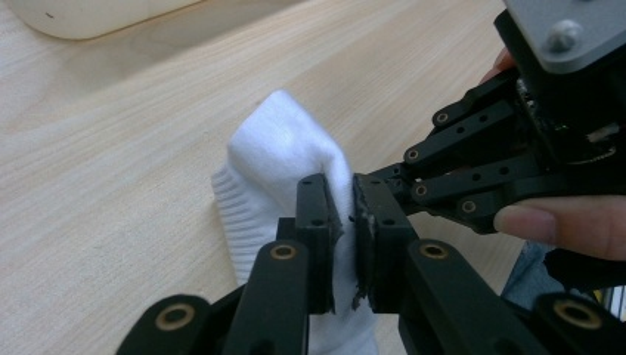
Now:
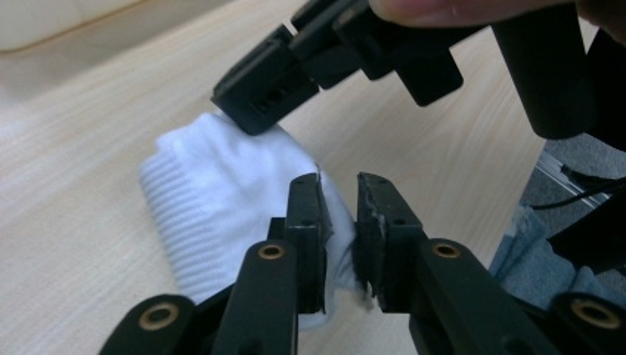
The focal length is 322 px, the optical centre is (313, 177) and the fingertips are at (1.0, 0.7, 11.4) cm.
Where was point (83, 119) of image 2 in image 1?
[148, 114]
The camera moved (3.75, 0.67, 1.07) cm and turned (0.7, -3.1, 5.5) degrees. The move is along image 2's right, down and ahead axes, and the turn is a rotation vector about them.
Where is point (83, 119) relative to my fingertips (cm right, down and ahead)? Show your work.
In image 1: (148, 114)
Lens distortion: small
Without the rotation = (148, 114) rotated by (-0.7, 3.1, -5.5) degrees = (165, 134)
Shift in x = 165 − 83 = 82 px
Pixels from centre = 165 − 313 = -148 px
Depth = (focal length × move right − pixels from centre × move ahead) ÷ shift = (322 × 3.75 − (-148) × 1.07) ÷ 82 = (1207.5 − (-158.36)) ÷ 82 = 1365.86 ÷ 82 = 16.7 cm
Right of the camera ≈ -12.1 cm
Down from the camera ≈ -3.1 cm
From the fingertips = (right, down, depth) − fingertips = (-12.1, -3.1, 16.7) − (1.0, 0.7, 11.4) = (-13.1, -3.8, 5.3) cm
Between the fingers? no
